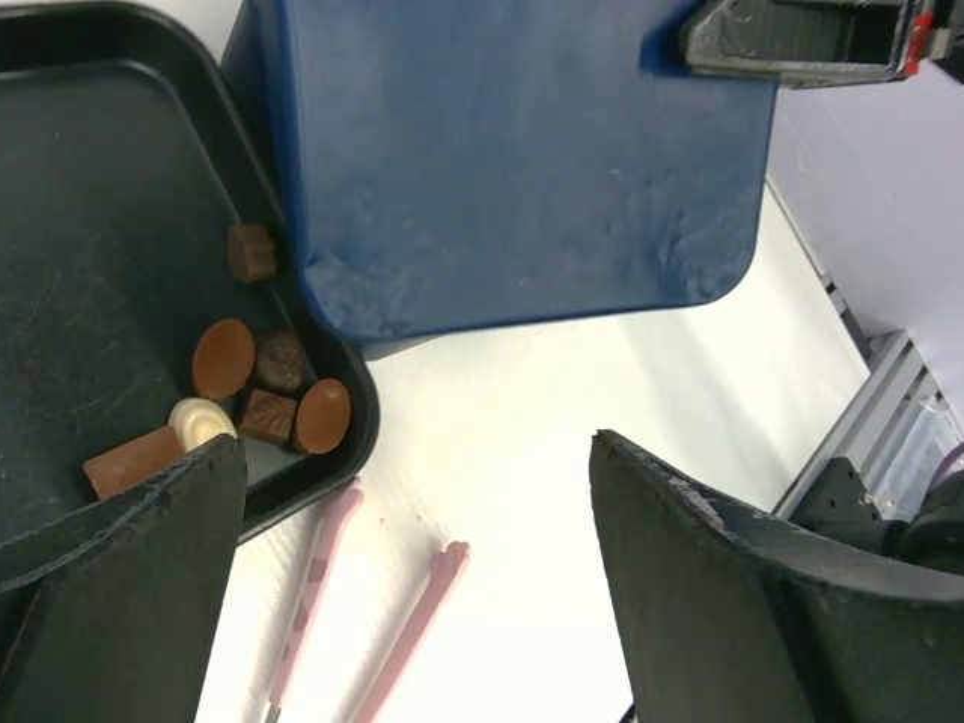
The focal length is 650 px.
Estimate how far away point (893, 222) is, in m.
0.599
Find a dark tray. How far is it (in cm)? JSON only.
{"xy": [21, 176], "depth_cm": 27.3}
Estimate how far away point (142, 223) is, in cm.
29.4
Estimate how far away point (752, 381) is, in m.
0.495
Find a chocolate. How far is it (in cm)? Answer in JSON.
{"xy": [225, 347], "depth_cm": 28.2}
